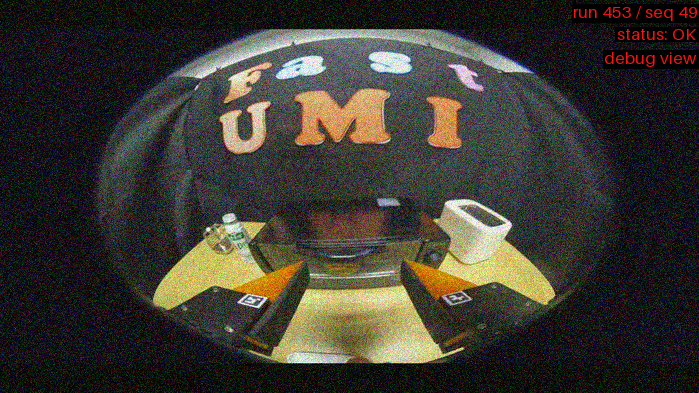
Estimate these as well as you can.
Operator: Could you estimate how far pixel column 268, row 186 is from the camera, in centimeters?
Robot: 69.0 centimeters.
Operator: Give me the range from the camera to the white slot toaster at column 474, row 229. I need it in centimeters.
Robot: 36.1 centimeters.
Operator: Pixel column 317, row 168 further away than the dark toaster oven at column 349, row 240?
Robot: Yes.
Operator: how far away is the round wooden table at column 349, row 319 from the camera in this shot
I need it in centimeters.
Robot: 28.7 centimeters.
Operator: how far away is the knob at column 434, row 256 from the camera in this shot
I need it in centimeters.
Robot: 28.0 centimeters.
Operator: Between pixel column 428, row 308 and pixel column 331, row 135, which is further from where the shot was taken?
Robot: Pixel column 331, row 135.
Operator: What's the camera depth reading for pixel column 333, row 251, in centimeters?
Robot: 26.9 centimeters.
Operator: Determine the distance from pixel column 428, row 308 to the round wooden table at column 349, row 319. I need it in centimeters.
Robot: 28.9 centimeters.
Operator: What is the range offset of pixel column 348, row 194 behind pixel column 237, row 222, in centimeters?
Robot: 29.8 centimeters.
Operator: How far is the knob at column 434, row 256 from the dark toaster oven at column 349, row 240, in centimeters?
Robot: 15.5 centimeters.
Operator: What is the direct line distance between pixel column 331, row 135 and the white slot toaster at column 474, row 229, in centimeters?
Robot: 55.2 centimeters.
